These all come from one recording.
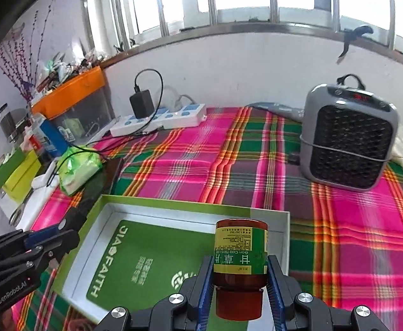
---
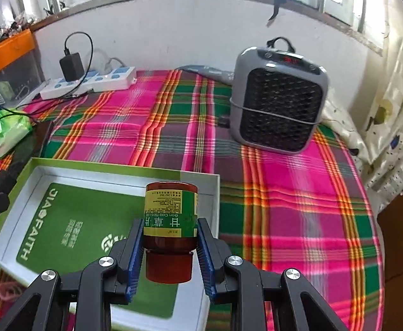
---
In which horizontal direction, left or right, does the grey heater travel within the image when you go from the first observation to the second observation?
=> left
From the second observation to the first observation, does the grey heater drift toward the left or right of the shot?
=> right
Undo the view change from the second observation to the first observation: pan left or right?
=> right
